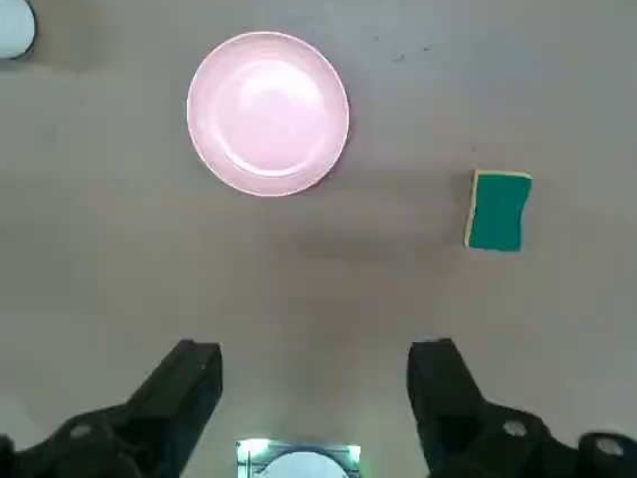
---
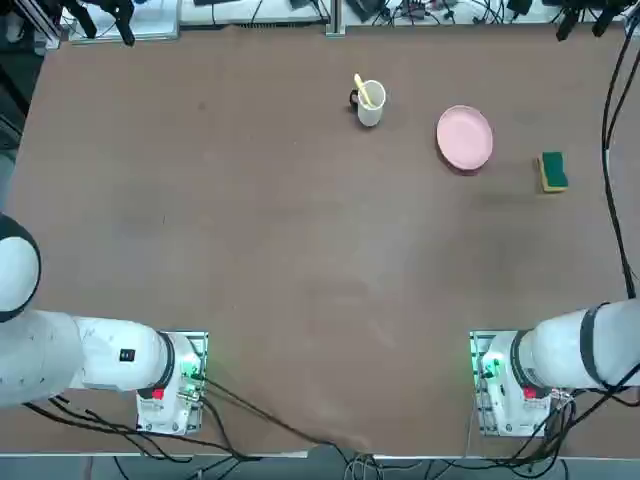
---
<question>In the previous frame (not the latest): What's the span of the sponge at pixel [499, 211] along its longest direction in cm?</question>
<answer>10.2 centimeters</answer>
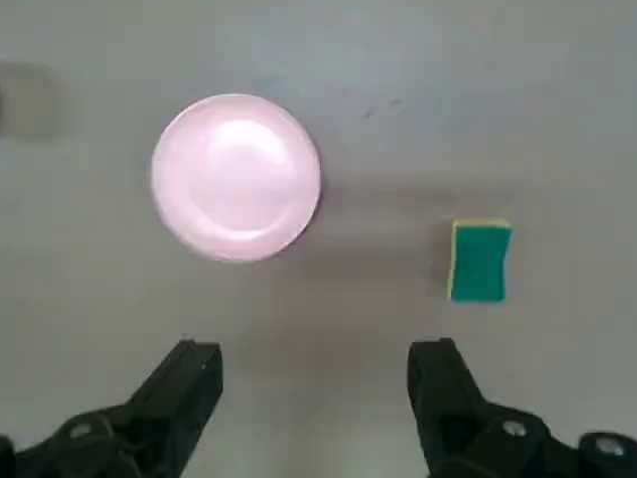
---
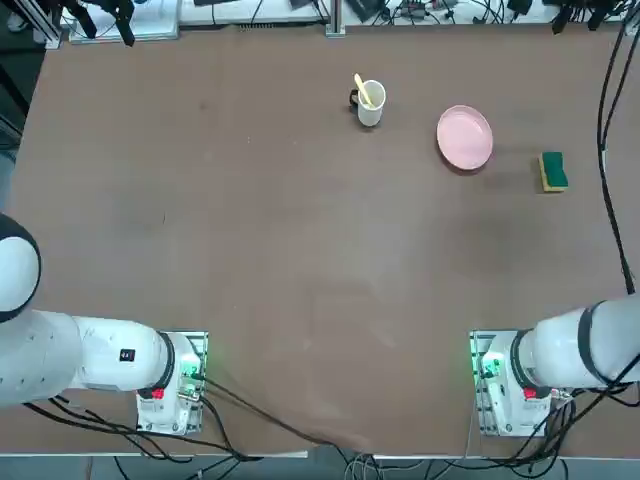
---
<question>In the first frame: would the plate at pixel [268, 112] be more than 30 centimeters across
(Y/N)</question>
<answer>N</answer>
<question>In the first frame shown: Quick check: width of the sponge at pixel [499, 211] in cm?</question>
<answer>6.8 centimeters</answer>
